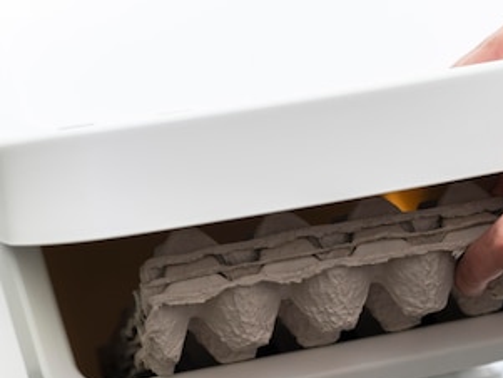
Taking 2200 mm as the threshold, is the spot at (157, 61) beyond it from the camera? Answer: no
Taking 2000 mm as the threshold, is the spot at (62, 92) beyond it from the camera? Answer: no
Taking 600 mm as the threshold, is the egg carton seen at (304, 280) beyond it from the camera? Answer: yes
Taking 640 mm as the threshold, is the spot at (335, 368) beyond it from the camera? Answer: yes
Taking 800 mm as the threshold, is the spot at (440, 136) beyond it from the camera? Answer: yes
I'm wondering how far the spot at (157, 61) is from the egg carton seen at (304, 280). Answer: 19.7 cm
